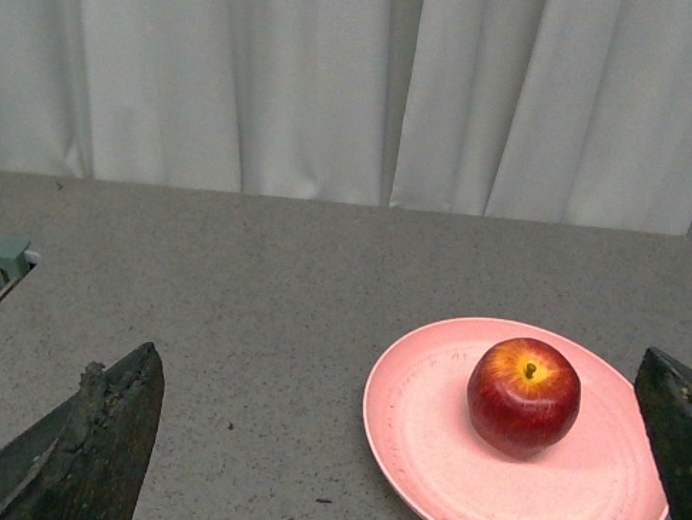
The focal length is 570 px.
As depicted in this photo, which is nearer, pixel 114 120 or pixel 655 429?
pixel 655 429

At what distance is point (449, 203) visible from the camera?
74.2 cm

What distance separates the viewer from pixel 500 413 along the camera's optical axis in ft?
1.29

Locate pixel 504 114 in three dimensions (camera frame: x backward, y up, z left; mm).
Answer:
(-674, 172, -188)

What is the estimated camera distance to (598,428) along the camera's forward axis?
1.460 feet

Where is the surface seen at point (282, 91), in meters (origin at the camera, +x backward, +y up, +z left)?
(-0.685, 0.203, 0.076)

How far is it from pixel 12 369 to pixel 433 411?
1.164ft

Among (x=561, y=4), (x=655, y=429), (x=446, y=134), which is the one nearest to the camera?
(x=655, y=429)

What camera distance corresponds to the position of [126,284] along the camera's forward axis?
583 mm

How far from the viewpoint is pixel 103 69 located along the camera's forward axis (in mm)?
691

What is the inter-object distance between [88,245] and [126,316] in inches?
5.72

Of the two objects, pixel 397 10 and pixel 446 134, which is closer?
pixel 397 10

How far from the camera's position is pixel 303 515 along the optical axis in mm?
381

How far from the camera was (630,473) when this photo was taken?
0.41 metres

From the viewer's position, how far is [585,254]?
0.69 metres

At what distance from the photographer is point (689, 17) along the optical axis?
0.60 metres

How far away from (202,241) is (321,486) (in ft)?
1.14

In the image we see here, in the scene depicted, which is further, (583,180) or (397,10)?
(583,180)

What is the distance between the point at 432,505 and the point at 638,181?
51.0 cm

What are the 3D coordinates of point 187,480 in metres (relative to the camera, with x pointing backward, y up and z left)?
(-0.396, -0.155, 0.111)

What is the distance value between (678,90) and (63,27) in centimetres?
72.4

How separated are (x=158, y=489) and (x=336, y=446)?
5.10 inches

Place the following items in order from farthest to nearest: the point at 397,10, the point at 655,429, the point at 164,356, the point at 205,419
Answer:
the point at 397,10 > the point at 164,356 > the point at 205,419 > the point at 655,429
